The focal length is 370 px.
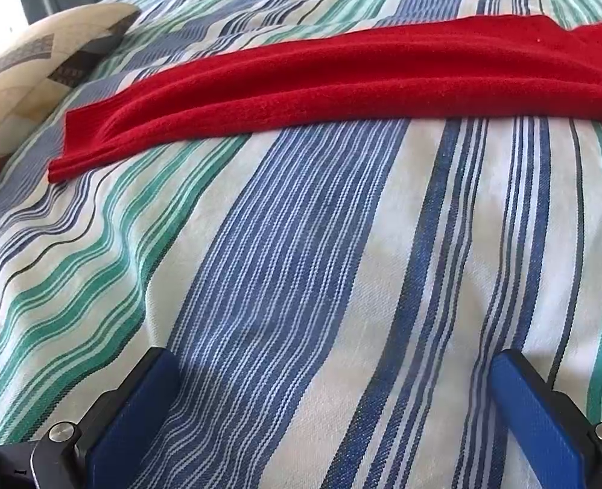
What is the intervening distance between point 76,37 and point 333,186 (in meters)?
0.321

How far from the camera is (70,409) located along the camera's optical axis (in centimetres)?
9.1

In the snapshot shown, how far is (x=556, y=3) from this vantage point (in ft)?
0.834

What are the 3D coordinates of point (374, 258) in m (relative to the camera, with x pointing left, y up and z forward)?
(-0.022, -0.004, 0.108)

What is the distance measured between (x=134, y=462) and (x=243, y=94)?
0.156 meters

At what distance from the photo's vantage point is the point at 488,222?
108 millimetres

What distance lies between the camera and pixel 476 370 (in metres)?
0.085

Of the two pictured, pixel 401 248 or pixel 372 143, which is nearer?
pixel 401 248

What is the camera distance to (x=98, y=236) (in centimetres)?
14.0

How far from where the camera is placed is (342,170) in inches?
5.25

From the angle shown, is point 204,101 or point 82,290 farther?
point 204,101

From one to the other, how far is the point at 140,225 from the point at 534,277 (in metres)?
0.140

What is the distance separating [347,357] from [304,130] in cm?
9.8

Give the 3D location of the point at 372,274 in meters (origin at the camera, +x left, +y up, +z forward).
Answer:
(-0.021, -0.009, 0.105)

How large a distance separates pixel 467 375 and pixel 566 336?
32mm

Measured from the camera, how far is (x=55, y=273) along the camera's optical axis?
127 mm

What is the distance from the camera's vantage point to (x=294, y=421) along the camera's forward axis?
0.084m

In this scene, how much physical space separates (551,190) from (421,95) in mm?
67

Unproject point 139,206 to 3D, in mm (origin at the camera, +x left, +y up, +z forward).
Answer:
(68, 16, 144)

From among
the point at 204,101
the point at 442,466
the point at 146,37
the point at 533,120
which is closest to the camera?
the point at 442,466

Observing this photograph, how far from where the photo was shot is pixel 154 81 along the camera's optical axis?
19.5 centimetres

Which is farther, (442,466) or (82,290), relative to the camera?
(82,290)

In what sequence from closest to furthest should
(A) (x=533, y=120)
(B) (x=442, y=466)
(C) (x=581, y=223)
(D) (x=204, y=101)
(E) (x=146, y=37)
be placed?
(B) (x=442, y=466) < (C) (x=581, y=223) < (A) (x=533, y=120) < (D) (x=204, y=101) < (E) (x=146, y=37)
